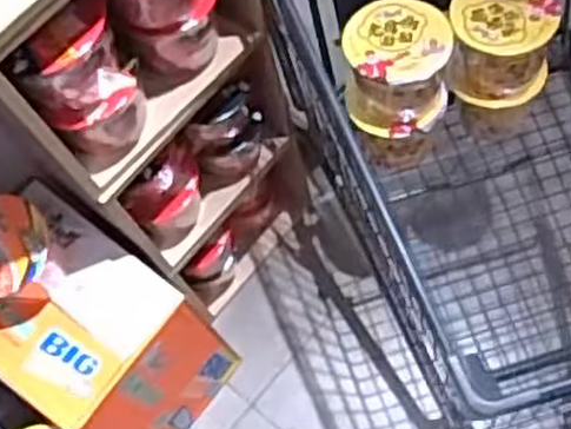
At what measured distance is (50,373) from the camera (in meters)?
1.13

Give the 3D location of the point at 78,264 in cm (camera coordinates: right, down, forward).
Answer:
(-27.0, 6.8, 115.9)

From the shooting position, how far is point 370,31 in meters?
1.03

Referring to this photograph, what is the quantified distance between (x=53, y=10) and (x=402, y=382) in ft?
3.01

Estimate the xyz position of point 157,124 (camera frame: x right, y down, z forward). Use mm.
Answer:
(-149, -107, 1039)

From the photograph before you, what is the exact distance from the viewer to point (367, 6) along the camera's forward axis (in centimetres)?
104.4

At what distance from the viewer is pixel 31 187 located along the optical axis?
1.19 metres

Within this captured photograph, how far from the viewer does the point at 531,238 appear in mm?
1077

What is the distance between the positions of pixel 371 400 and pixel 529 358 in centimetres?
49.7

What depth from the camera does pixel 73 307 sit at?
3.760 ft

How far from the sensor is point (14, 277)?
1.07 metres

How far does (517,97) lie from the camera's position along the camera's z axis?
1.06 m

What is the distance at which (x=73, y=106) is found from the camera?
90.9cm

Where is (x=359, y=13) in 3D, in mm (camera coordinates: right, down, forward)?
(94, -245, 1038)

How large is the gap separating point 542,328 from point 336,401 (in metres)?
0.53

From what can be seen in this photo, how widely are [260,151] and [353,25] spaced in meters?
0.32

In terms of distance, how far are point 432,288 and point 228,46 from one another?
388 mm
